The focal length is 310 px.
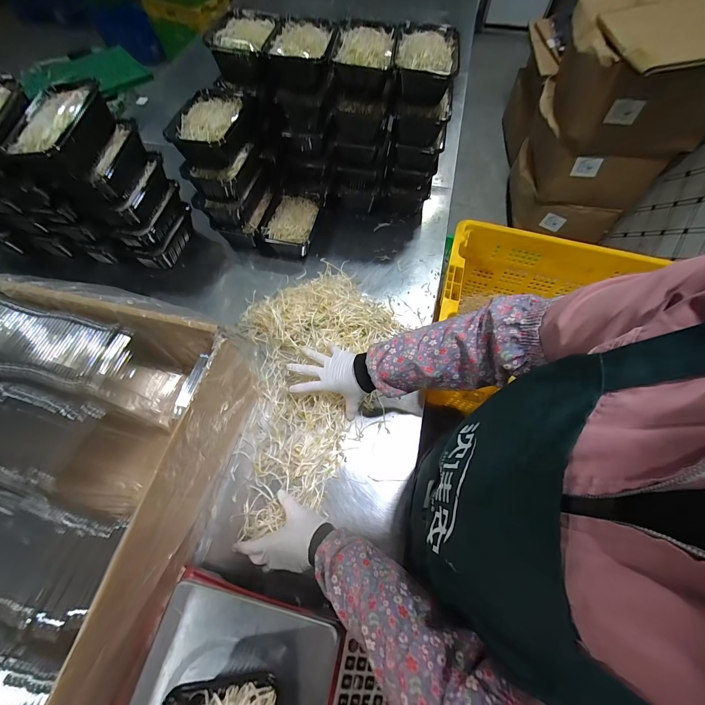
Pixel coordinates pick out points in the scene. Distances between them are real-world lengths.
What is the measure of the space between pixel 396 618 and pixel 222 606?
9.04 inches

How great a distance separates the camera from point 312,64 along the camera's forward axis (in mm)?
583

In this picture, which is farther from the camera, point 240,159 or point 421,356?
point 240,159

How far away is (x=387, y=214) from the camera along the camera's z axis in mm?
837

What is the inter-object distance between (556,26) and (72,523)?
2.993m

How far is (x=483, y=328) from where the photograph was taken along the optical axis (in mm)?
408

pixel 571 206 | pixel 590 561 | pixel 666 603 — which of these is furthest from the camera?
pixel 571 206

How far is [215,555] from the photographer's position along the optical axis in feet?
1.724

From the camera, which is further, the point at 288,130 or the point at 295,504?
the point at 288,130

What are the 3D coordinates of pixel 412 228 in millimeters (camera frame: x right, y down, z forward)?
(157, -326, 829)

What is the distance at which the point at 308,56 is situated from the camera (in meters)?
0.585

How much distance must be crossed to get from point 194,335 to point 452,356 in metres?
0.386

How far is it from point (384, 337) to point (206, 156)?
19.17 inches

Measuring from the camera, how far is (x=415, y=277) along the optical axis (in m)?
0.763

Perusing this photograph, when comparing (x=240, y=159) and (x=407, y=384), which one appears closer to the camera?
(x=407, y=384)

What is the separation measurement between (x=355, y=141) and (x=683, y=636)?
0.810m

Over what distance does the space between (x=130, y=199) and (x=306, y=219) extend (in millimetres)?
355

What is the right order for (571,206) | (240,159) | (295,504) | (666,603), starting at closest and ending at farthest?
(666,603) < (295,504) < (240,159) < (571,206)

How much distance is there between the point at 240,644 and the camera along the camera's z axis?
380mm

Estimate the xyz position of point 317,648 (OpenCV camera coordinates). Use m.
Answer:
(-0.042, 0.361, 0.383)

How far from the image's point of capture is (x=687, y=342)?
0.207 meters

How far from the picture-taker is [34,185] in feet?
1.818

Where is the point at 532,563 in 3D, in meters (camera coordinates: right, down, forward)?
(0.127, 0.149, 0.221)
